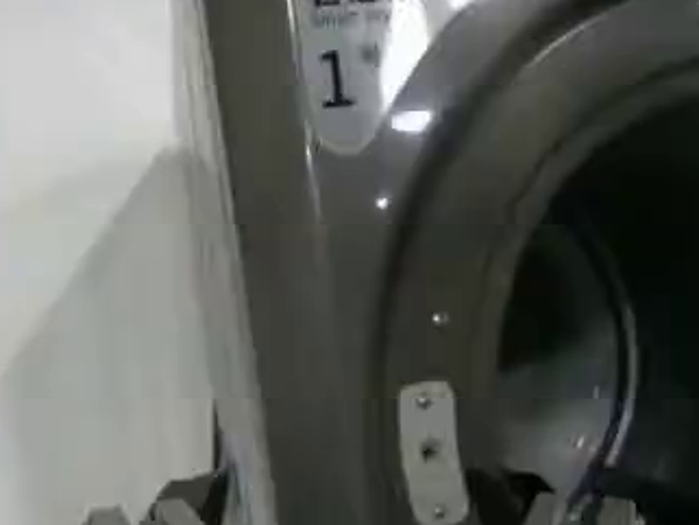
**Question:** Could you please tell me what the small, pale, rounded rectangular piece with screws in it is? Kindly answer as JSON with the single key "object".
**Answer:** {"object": "latch plate"}

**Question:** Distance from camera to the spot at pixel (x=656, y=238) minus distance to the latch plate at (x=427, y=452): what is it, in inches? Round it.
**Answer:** 4

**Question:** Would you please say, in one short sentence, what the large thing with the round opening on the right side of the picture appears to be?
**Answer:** It appears to be a grey front-loading laundry machine.

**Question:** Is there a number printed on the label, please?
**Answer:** Yes, there is.

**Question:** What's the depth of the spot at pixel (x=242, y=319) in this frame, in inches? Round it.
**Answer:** 17

